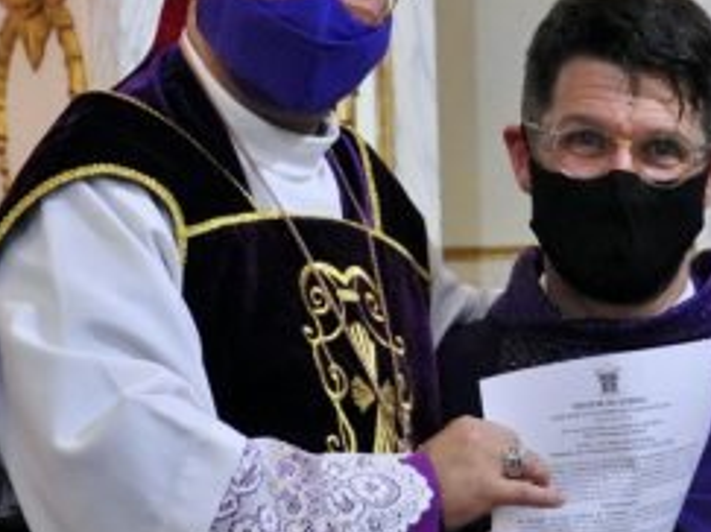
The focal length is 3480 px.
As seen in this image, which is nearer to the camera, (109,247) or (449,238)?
(109,247)

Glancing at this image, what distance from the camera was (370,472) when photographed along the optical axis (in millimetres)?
2887

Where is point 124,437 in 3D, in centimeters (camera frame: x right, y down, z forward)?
(-18, 14, 279)

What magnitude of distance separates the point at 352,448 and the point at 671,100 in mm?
452

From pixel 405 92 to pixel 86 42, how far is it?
1.60 ft

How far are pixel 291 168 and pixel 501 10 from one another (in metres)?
2.53

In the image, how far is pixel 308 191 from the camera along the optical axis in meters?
3.15

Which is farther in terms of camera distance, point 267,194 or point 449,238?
point 449,238

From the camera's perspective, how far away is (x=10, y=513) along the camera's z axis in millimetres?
2995

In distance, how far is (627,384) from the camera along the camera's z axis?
315 cm

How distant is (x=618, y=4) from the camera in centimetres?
321

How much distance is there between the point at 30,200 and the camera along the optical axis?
2930 millimetres

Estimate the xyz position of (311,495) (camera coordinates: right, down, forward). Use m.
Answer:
(-0.04, 0.19, 2.86)

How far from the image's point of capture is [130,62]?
4999 mm

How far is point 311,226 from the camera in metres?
3.11

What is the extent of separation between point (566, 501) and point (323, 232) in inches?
12.8

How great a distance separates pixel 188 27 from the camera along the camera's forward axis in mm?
3154

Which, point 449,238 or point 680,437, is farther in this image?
point 449,238

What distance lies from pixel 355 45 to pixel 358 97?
84.4 inches

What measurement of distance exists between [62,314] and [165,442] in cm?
14

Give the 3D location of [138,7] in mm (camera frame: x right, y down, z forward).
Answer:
(-310, -371, 5009)
